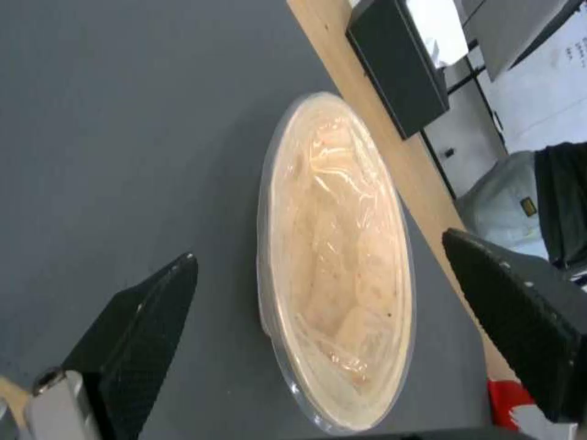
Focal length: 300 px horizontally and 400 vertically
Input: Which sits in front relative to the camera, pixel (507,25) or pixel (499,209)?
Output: pixel (499,209)
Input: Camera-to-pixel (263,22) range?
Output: approx. 35.6 centimetres
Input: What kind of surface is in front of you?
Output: It is a flat, dark grey surface with a light wood edge.
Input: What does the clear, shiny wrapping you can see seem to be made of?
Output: Thin clear plastic
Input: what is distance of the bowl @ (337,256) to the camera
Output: approx. 26.6 centimetres
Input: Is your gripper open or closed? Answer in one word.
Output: Open
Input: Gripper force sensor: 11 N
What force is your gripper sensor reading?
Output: 11 N
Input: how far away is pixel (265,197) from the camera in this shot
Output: approx. 16.9 centimetres
